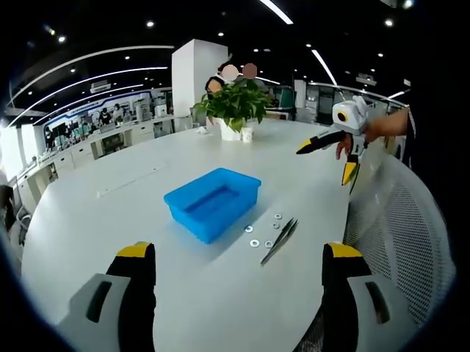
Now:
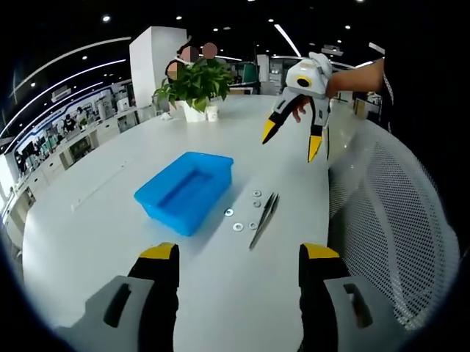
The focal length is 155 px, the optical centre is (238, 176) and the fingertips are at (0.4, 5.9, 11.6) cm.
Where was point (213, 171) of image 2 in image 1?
[241, 189]
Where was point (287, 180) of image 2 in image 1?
[309, 208]
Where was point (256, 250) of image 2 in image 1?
[267, 266]
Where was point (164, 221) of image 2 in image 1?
[188, 226]
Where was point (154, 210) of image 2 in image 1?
[180, 214]
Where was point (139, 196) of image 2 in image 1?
[168, 199]
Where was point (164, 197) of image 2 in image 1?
[192, 205]
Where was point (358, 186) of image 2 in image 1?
[374, 221]
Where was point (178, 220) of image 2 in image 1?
[200, 227]
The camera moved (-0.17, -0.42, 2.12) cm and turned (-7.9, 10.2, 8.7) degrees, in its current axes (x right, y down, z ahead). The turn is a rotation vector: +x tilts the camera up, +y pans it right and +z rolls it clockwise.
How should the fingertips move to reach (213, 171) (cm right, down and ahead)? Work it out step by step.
In image 1: (241, 189)
Lens distortion: small
Without the rotation = (241, 189) rotated by (7.9, -10.2, -8.7) degrees = (214, 169)
Shift in y = 169 − 171 = -2 px, too small to triangulate
Depth by eye ≈ 33.0 cm
Right of the camera = (x − centre x) × depth ÷ focal length = (213 − 238) × 33.0 ÷ 155 = -5.3 cm
Down from the camera = (y − centre y) × depth ÷ focal length = (171 − 176) × 33.0 ÷ 155 = -1.1 cm
From the fingertips = (right, down, depth) − fingertips = (-5.3, -1.1, 33.0) − (0.4, 5.9, 11.6) = (-5.7, -7.0, 21.4) cm
Would closing now pinch that exact spot? no
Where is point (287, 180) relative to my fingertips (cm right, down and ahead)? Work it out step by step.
In image 1: (309, 208)
Lens distortion: small
Without the rotation = (309, 208) rotated by (7.9, -10.2, -8.7) degrees = (279, 177)
Shift in x = 279 − 287 = -8 px, too small to triangulate
Depth by eye ≈ 31.8 cm
Right of the camera ≈ 10.4 cm
Down from the camera ≈ 0.9 cm
From the fingertips = (right, down, depth) − fingertips = (10.4, 0.9, 31.8) − (0.4, 5.9, 11.6) = (10.0, -5.0, 20.2) cm
Would closing now pinch that exact spot? no
